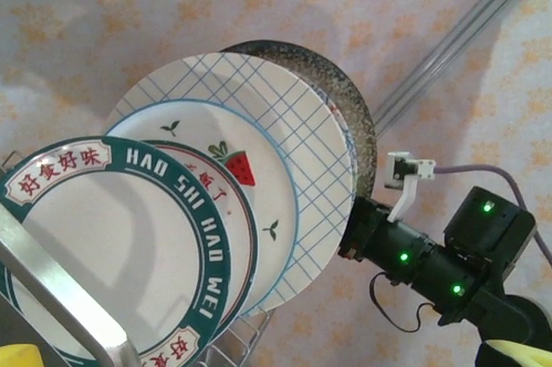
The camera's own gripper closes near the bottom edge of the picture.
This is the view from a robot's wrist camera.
(1) is the gripper right of the lettered plate at <114, 258>
Yes or no?
Solution: yes
(2) Which way should I jog the tool to line it up with the looped end handle at <25, 269>, left or right?
Solution: left
